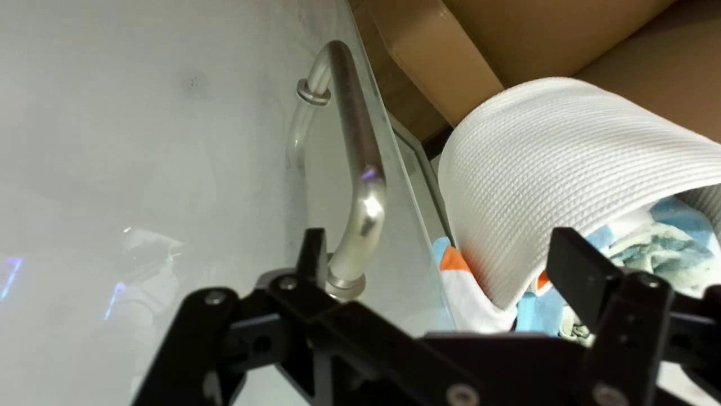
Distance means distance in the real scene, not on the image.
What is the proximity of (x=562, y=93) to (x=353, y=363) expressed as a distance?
0.67 m

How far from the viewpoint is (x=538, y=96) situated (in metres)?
0.64

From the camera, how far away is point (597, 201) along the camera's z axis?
1.492 feet

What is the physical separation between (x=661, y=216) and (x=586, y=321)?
1.877ft

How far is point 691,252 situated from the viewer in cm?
54.9

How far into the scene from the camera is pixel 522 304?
516 mm

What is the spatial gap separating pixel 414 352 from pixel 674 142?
1.873 feet

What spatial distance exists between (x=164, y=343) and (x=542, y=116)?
61.2 centimetres

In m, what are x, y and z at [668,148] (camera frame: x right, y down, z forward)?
(0.365, -0.067, 0.494)

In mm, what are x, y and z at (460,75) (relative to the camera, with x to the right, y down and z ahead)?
(160, -210, 678)

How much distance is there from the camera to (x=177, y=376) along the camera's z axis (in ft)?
0.27

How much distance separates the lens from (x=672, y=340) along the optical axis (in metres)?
0.12

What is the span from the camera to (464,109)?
0.71 metres

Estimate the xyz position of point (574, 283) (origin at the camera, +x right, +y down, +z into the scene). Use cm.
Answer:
(7.3, 2.7, 14.2)

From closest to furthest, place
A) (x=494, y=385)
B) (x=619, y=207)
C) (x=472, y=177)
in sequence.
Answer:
1. (x=494, y=385)
2. (x=619, y=207)
3. (x=472, y=177)

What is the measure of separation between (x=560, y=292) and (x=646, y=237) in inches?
20.24

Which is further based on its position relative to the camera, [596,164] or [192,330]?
[596,164]

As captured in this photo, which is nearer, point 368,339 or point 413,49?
point 368,339

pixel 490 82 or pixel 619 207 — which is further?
pixel 490 82

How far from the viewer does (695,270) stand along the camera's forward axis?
1.750 feet

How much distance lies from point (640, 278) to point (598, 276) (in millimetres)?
11

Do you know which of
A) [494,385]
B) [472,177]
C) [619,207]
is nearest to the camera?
[494,385]

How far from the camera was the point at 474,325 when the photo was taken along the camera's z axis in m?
0.53
